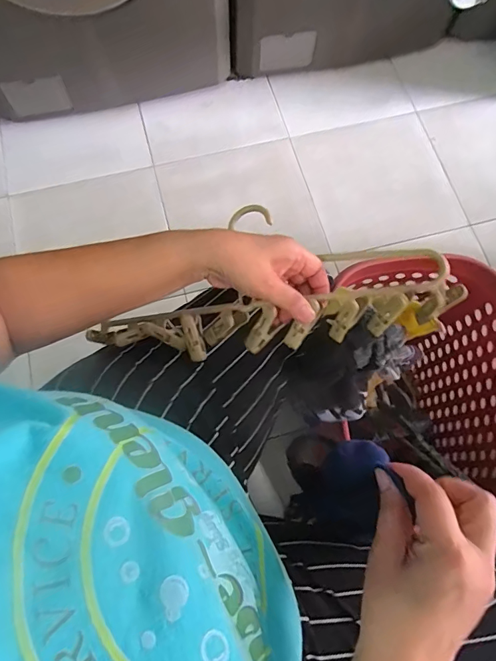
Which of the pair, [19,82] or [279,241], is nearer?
[279,241]

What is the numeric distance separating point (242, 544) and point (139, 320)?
28.7 centimetres

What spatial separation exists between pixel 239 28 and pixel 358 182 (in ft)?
1.669

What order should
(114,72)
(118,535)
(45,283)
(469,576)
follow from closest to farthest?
(118,535), (469,576), (45,283), (114,72)

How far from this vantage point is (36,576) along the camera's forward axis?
0.194 m

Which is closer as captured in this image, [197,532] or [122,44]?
[197,532]

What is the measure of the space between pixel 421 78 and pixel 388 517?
1.415 meters

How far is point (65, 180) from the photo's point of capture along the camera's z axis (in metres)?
1.165

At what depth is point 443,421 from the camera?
2.922 ft

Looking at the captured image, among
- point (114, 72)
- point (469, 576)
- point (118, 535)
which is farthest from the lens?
point (114, 72)

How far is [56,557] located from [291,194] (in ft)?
3.695

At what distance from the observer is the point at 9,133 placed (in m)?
1.169

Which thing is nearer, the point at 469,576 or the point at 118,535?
the point at 118,535

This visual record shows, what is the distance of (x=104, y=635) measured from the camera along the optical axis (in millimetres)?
197

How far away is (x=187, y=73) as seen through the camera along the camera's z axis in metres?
1.196

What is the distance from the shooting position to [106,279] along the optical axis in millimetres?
394

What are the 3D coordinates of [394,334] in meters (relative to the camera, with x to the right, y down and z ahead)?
(0.145, 0.004, 0.427)

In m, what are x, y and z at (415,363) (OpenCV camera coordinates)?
(0.367, 0.072, 0.941)

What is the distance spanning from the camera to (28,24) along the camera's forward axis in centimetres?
97.0

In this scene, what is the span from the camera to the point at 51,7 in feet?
3.098

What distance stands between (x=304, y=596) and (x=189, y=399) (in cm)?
22.6

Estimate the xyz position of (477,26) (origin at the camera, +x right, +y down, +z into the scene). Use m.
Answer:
(0.667, -0.881, 1.250)

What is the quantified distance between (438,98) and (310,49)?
42.5 cm
